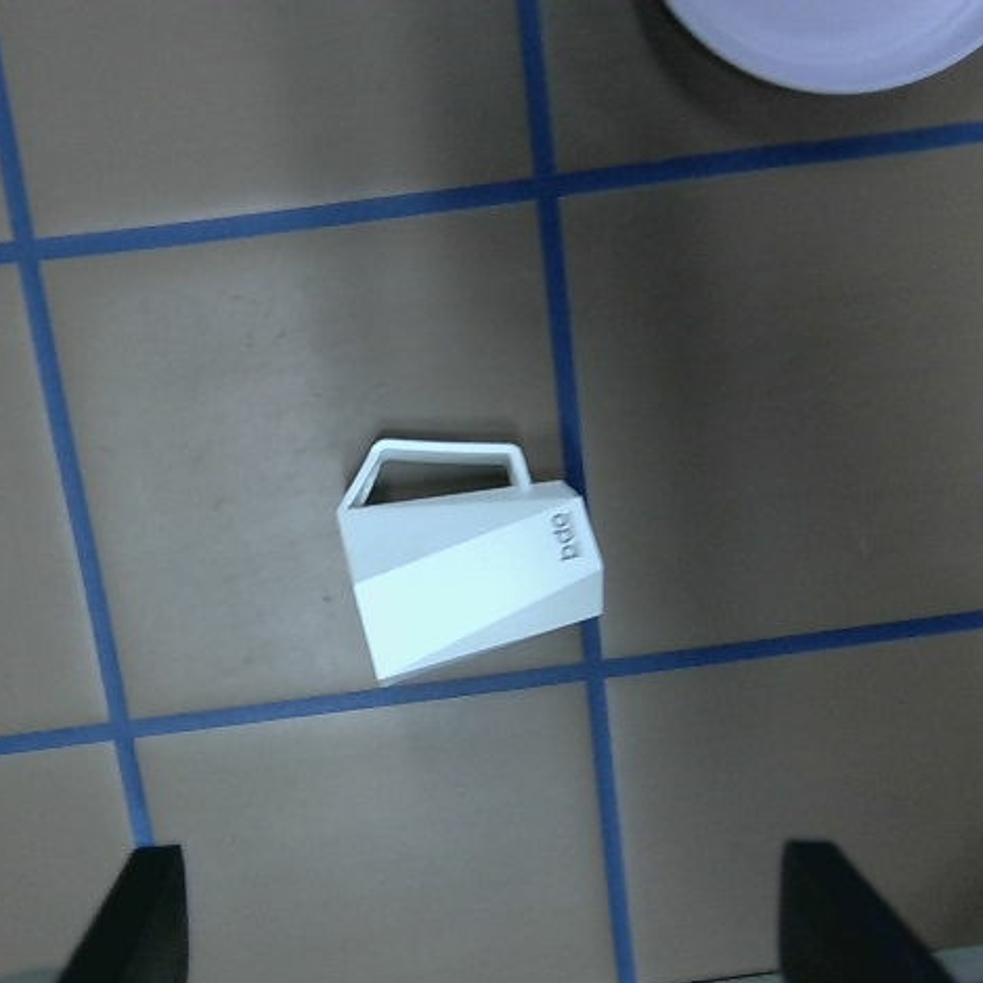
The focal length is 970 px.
By how much should the gripper move forward to bring its tips level with the plate at pixel (828, 47)?
A: 13.3 cm
B: 2.8 cm
C: 6.1 cm
D: 29.3 cm
D
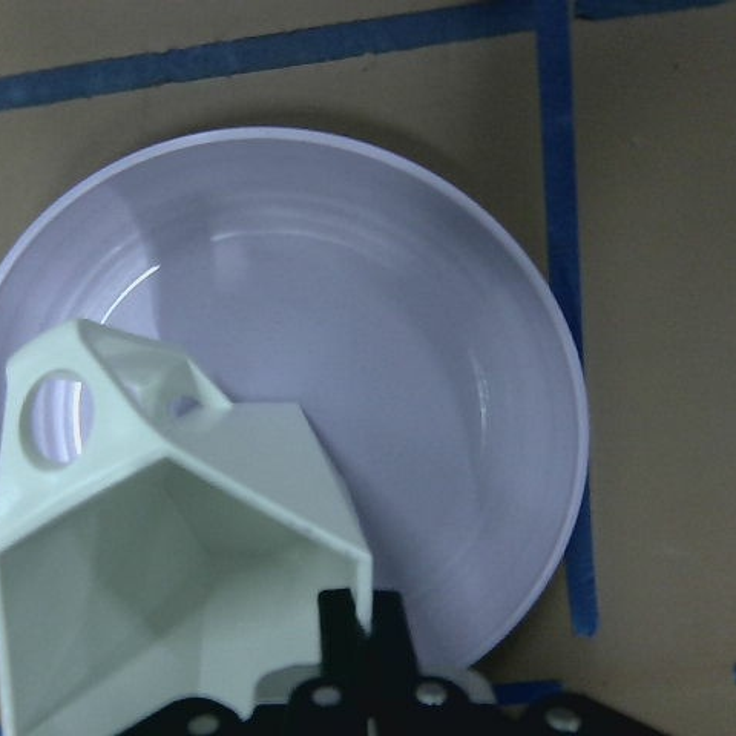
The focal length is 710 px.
By how much should the gripper move forward to bring its tips level with the plate at pixel (330, 279)?
A: 4.2 cm
B: 7.8 cm
B
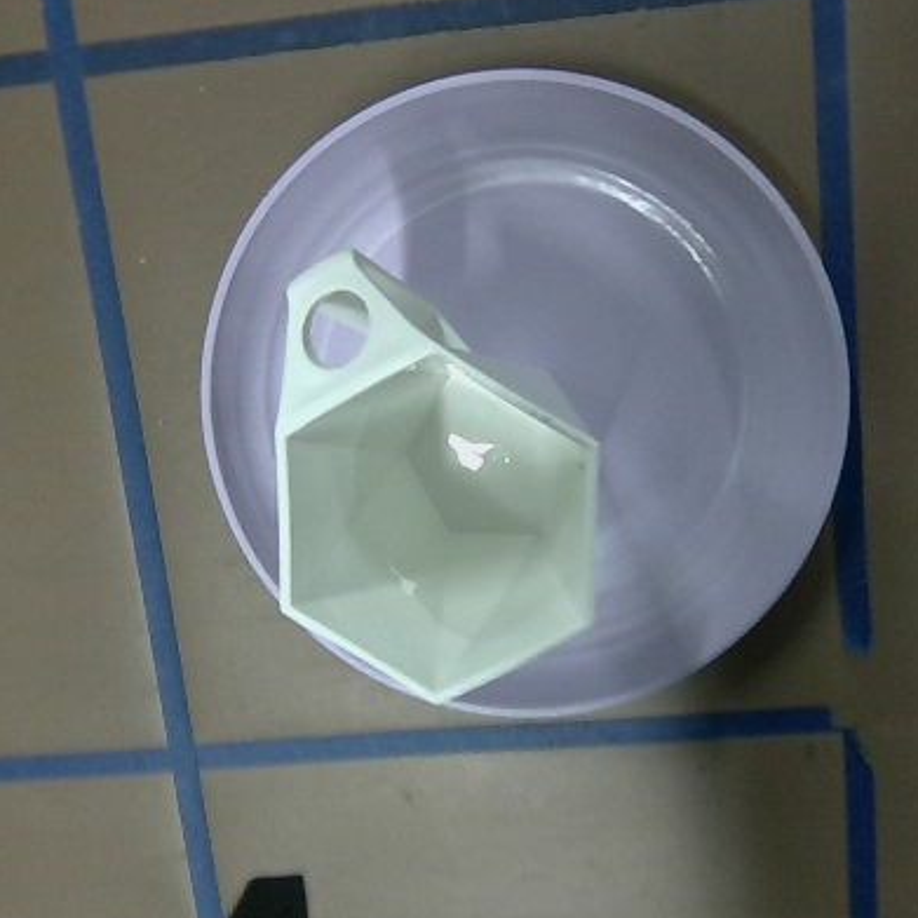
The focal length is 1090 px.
By how much should the gripper move forward to bring its tips level with the plate at pixel (599, 243)?
A: 19.3 cm
B: 9.8 cm
A
